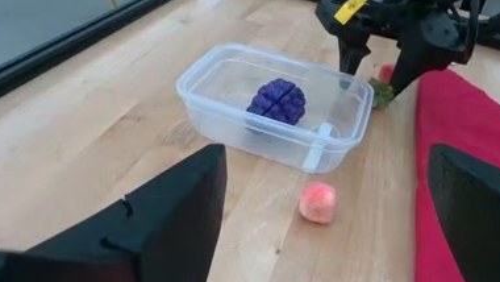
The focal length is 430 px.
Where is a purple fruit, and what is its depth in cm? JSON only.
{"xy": [278, 103], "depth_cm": 39.8}
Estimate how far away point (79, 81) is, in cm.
44.3
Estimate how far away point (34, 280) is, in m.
0.04
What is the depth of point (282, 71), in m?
0.47
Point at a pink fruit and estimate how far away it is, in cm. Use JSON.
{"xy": [319, 193], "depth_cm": 32.8}
